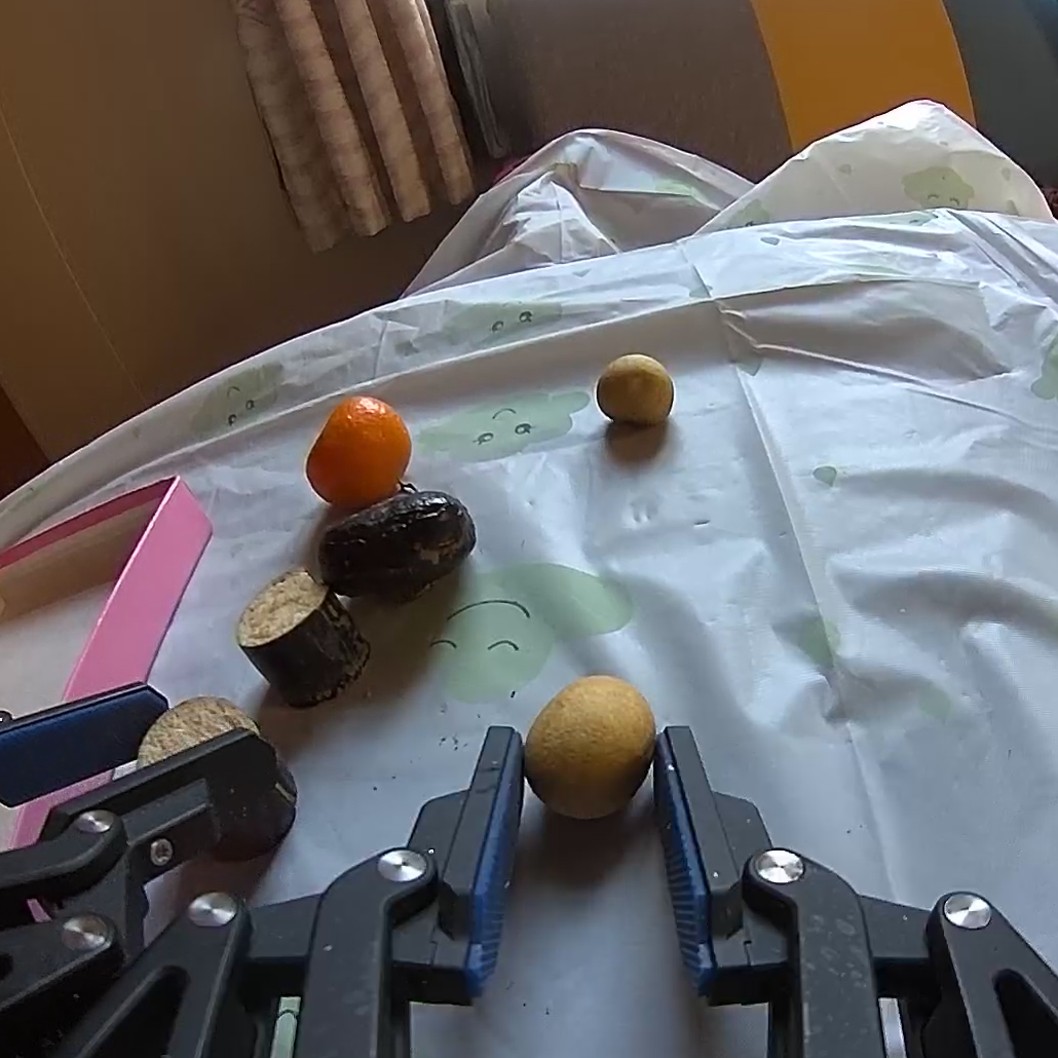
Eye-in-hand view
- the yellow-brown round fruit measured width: 23 millimetres
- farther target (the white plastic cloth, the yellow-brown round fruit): the white plastic cloth
